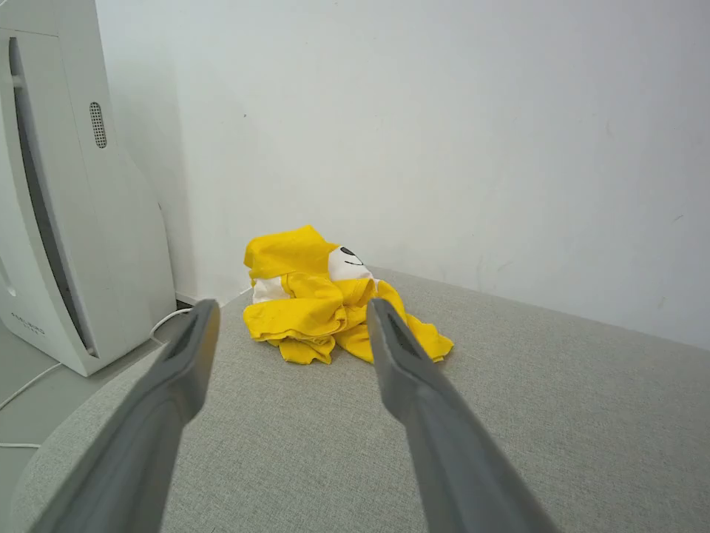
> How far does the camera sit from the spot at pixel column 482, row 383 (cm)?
34.2 centimeters.
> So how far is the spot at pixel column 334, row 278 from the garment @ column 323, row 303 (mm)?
75 millimeters.
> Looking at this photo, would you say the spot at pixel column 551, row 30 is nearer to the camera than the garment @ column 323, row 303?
No.
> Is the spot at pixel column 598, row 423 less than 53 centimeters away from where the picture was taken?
Yes.
